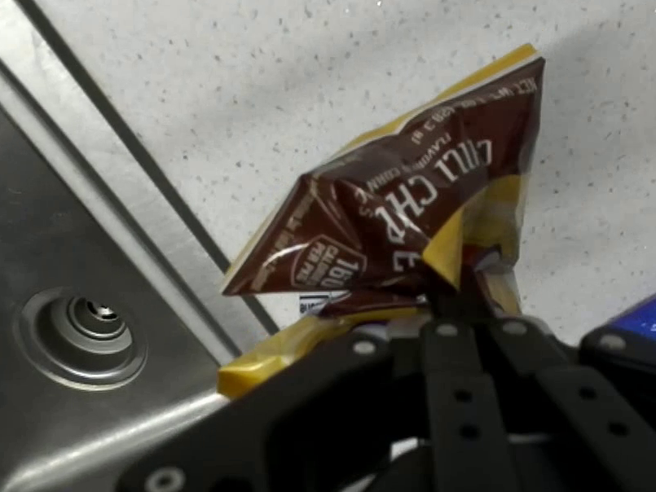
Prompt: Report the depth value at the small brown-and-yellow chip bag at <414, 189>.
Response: 14.5 cm

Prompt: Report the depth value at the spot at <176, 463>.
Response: 9.1 cm

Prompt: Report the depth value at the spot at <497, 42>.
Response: 26.8 cm

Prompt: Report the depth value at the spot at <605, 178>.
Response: 29.8 cm

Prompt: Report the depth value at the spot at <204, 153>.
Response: 29.9 cm

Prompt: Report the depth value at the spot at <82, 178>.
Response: 31.3 cm

